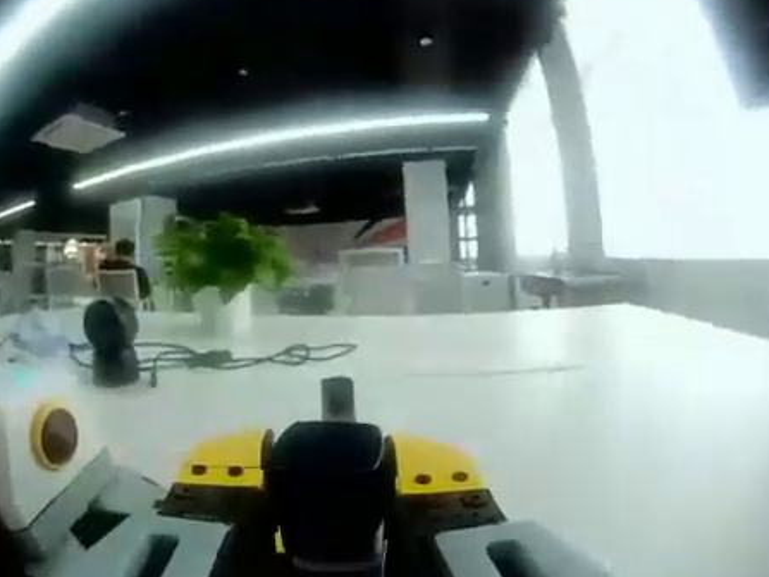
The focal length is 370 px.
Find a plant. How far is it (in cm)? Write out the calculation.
Location: (226, 254)
Edge pixels: (220, 214), (227, 302)
Size in pixels = sqrt((227 - 220)^2 + (302 - 214)^2) = 88 px
Physical size ≈ 22.1 cm
Depth = focal length * physical size / size in pixels = 370 * 22.1 / 88 = 92.9 cm
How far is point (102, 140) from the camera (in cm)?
321.8
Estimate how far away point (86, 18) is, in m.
1.665
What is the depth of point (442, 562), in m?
0.044
